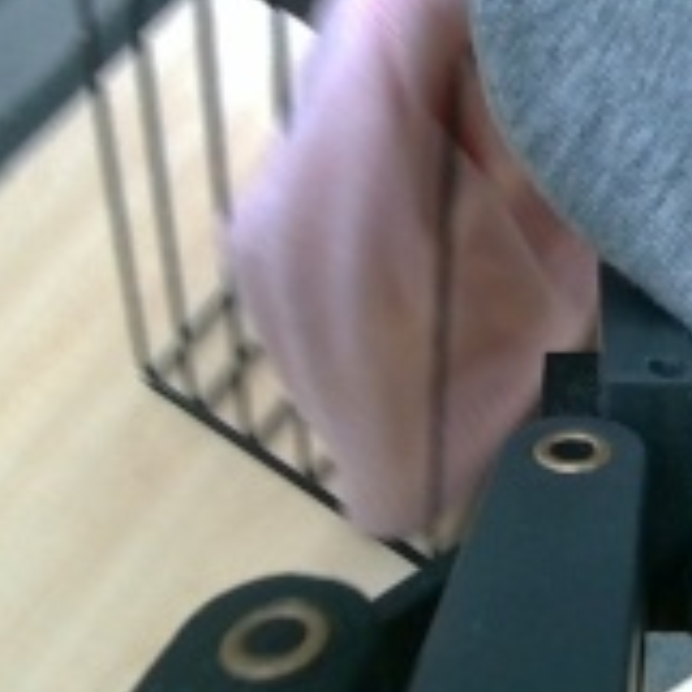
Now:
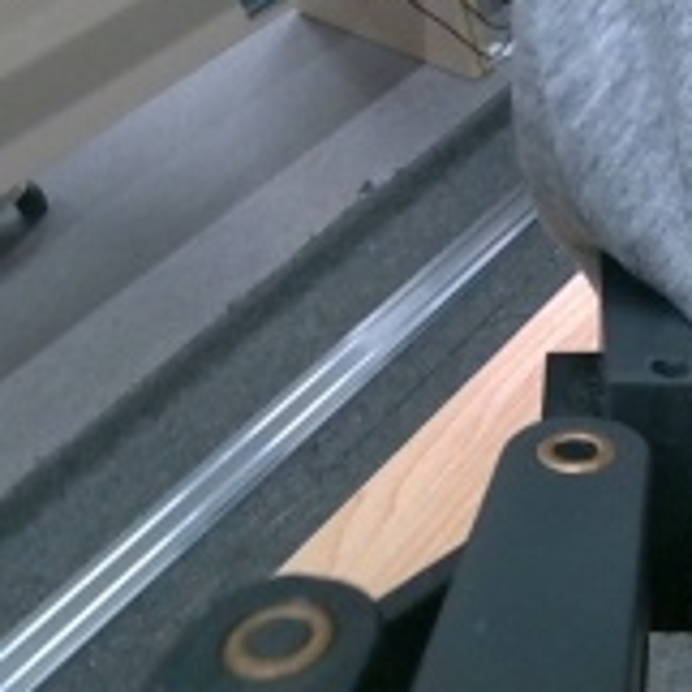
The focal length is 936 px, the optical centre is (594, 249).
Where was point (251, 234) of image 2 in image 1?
[8, 47]
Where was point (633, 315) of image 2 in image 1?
on the gripper
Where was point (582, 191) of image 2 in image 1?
moved
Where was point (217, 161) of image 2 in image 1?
out of view
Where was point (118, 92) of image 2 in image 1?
out of view
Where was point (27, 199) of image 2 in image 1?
out of view
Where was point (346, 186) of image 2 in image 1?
out of view
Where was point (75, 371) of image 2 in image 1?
out of view
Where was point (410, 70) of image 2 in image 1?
out of view
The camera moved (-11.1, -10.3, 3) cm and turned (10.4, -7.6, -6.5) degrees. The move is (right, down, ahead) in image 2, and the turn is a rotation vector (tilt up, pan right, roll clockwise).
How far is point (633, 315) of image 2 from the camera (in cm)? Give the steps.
Same point in image 1: it moves with the camera, so can't triangulate
Depth by eye ≈ 9.4 cm
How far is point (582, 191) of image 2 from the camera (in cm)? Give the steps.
Same point in image 1: it moved, so can't triangulate
Depth by eye ≈ 9.7 cm
